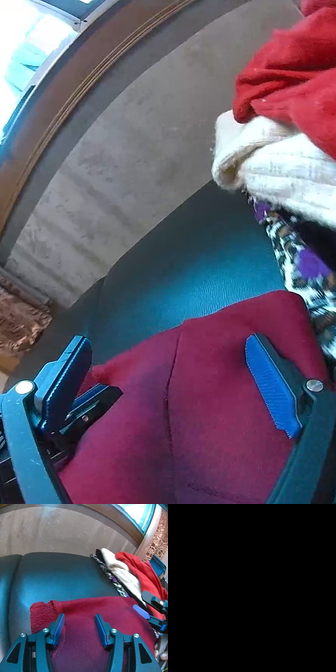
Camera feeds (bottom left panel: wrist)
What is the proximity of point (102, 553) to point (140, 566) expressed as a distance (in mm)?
190

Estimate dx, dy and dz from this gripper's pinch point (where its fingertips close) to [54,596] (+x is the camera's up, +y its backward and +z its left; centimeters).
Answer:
(2.6, -4.6, 5.8)

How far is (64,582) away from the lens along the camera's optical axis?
21.4cm

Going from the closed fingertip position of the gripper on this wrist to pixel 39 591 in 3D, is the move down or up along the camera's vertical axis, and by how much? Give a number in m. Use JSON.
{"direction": "up", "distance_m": 0.038}

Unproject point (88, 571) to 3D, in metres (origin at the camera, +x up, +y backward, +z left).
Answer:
(0.066, -0.305, -0.015)

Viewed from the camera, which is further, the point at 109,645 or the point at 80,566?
the point at 80,566

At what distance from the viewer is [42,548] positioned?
0.402 meters

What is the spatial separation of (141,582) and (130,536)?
57.6 centimetres

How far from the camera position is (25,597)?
0.456ft

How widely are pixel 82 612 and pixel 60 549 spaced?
461 mm

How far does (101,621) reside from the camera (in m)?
0.104

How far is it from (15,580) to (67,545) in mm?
402

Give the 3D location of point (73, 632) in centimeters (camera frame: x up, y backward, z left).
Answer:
(-6.3, -10.1, 1.5)

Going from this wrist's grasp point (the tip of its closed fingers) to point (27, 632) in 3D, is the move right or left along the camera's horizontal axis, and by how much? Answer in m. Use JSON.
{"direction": "left", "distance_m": 0.089}

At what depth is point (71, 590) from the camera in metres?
0.205

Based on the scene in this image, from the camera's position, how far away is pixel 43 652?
0.045 meters

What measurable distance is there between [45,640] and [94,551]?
0.618 meters

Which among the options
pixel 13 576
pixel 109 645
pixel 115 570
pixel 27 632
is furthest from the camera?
pixel 115 570

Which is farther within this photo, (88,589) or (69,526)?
(69,526)

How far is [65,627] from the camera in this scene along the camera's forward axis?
0.348 ft

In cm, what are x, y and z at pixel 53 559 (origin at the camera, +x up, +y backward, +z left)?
(10.9, -27.9, 11.5)

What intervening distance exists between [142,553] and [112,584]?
620mm

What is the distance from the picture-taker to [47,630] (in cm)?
7.4

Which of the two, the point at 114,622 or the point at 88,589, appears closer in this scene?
the point at 114,622

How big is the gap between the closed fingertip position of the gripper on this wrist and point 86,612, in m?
0.017

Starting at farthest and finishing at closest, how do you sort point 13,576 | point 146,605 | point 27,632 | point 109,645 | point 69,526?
point 69,526
point 146,605
point 13,576
point 27,632
point 109,645

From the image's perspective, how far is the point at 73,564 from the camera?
0.301 metres
